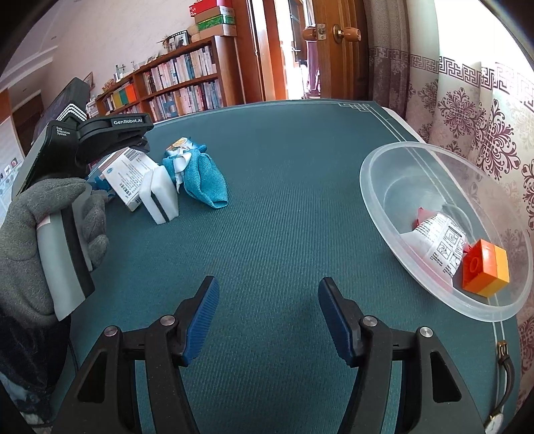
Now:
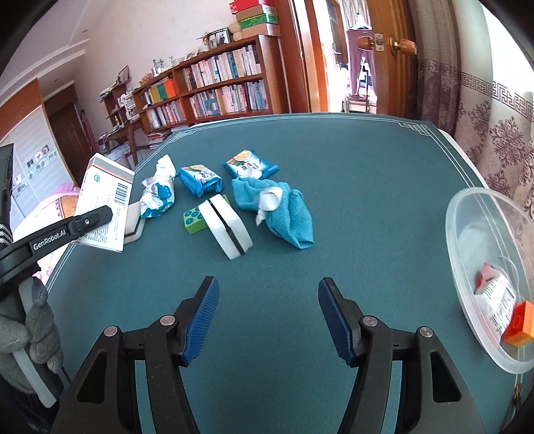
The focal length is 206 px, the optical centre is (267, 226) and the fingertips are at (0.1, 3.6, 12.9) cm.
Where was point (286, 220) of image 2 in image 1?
[196, 180]
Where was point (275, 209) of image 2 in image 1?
[185, 170]
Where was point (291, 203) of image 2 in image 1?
[199, 165]
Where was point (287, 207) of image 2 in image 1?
[197, 168]
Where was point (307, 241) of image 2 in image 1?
[222, 201]
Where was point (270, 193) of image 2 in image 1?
[180, 156]
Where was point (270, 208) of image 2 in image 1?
[180, 169]
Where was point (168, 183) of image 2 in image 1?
[113, 176]
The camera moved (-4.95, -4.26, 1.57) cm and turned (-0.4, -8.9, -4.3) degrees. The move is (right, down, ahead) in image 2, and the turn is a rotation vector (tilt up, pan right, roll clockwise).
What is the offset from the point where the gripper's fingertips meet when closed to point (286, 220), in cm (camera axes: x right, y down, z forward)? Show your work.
Match in image 1: (196, 180)
Lens distortion: too large to triangulate
Depth by eye ≈ 17.2 cm
Right of the camera = (x − centre x) × depth / focal length = (286 − 267) × 17.2 / 206 = 1.6 cm
Down from the camera = (y − centre y) × depth / focal length = (220 − 226) × 17.2 / 206 = -0.5 cm
From the fingertips = (right, down, depth) − fingertips = (1.6, -0.5, 17.2) − (0.1, 3.6, 12.9) = (1.5, -4.1, 4.3) cm
Is that point where the fingertips would close? no
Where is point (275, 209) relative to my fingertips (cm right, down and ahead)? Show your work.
Match in image 1: (185, 170)
Lens distortion: too large to triangulate
Depth by eye ≈ 16.7 cm
Right of the camera = (x − centre x) × depth / focal length = (275 − 267) × 16.7 / 206 = 0.6 cm
Down from the camera = (y − centre y) × depth / focal length = (209 − 226) × 16.7 / 206 = -1.4 cm
From the fingertips = (right, down, depth) − fingertips = (0.6, -1.4, 16.7) − (0.1, 3.6, 12.9) = (0.5, -5.0, 3.8) cm
Is that point where the fingertips would close? no
